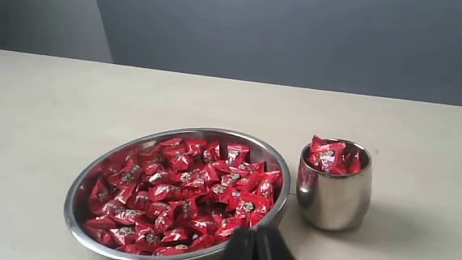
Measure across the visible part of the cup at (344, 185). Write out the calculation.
Physical size ≈ 7.0 cm
Endpoints: (297, 182), (371, 188)
Size in pixels = √((371 - 297)² + (188 - 182)²) = 74 px
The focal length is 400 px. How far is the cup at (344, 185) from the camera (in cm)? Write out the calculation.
Distance = focal length · physical size / size in pixels = 400 · 7.0 / 74 = 37.8 cm
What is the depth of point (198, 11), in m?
1.058
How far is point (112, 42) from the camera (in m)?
1.260
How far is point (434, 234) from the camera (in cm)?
39.8
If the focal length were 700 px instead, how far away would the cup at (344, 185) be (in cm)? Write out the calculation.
Distance = focal length · physical size / size in pixels = 700 · 7.0 / 74 = 66.2 cm
